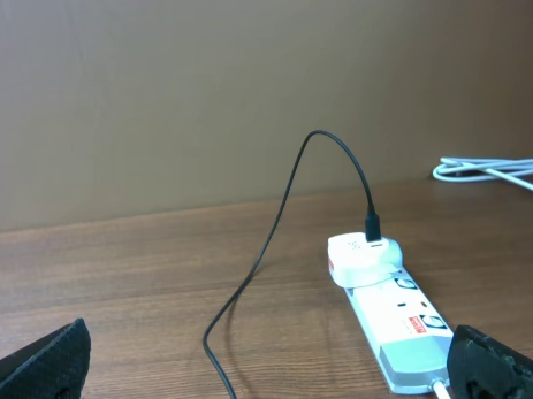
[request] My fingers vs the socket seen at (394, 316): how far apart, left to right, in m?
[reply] 0.106 meters right.
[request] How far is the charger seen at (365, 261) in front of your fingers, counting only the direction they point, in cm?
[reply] 22.8 centimeters.
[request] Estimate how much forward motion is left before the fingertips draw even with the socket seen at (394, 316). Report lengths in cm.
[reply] 18.1 centimeters.
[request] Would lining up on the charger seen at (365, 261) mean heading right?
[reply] Yes.
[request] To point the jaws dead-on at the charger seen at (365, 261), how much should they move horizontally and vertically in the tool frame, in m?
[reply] 0.089 meters right and 0.123 meters down.
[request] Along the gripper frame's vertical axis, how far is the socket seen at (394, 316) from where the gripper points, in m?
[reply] 0.149 meters down.
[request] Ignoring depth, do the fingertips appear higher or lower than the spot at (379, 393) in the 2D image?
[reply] Higher.
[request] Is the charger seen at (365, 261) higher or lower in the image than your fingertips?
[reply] Higher.
